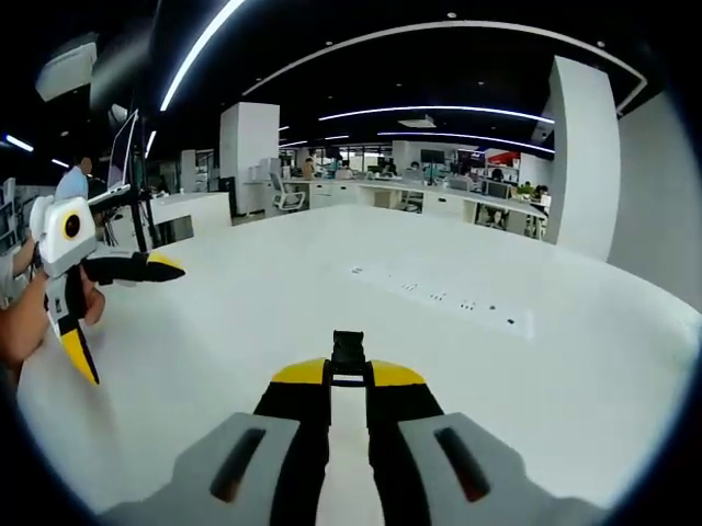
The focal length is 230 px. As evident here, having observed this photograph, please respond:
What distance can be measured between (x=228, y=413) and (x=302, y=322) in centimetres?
12.8

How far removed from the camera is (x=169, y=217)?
1.441 metres

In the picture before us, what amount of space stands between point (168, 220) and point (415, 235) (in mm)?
1922

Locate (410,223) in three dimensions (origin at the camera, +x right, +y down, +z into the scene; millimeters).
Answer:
(184, -115, 675)

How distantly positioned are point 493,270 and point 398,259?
18.1 centimetres

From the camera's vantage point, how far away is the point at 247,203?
4320mm

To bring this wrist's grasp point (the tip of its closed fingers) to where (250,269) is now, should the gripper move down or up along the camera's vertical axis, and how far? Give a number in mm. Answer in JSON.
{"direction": "up", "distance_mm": 42}

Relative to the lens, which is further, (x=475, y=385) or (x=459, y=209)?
(x=459, y=209)

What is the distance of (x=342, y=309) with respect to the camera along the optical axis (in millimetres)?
263

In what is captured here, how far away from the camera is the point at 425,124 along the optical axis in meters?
4.456

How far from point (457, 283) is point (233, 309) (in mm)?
314

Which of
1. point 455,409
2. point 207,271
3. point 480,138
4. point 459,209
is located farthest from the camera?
point 480,138

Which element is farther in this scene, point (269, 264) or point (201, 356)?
point (269, 264)

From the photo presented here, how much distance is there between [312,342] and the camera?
0.210 m

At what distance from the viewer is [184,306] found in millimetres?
249

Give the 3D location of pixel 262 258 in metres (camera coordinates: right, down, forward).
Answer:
(-0.162, -0.005, 0.409)

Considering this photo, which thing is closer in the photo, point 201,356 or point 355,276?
point 201,356

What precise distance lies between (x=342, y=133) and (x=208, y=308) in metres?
5.453

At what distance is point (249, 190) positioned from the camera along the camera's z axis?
4.267 meters

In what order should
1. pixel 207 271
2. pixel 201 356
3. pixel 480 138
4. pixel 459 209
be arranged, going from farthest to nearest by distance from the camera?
pixel 480 138, pixel 459 209, pixel 207 271, pixel 201 356

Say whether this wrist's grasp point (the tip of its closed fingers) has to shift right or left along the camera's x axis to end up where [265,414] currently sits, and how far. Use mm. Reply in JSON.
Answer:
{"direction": "left", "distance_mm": 40}

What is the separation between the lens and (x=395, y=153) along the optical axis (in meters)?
4.643

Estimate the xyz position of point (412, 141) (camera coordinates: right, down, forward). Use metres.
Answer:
(1.401, -2.644, 4.504)

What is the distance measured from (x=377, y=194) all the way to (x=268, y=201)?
185.4 centimetres

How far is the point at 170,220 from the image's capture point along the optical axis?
1.487 metres

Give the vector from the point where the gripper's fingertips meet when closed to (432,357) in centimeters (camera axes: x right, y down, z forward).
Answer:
(6.4, 3.3, 6.0)

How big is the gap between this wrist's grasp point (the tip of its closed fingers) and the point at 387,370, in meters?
0.030
